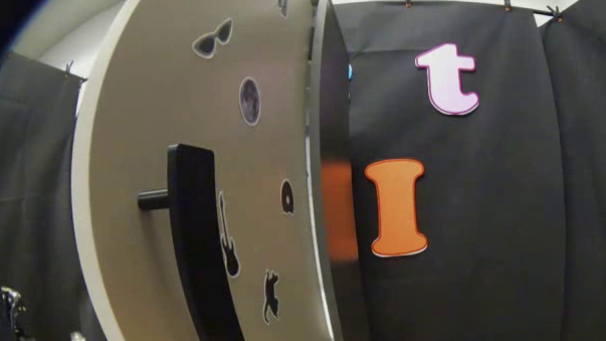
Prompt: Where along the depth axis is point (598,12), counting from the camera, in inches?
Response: 17.6in

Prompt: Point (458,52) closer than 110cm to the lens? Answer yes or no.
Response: yes

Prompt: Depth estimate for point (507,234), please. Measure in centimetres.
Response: 63.2cm

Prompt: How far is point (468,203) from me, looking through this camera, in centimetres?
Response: 66.6cm

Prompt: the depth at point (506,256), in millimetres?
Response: 628mm

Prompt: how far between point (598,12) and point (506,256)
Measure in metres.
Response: 0.760m

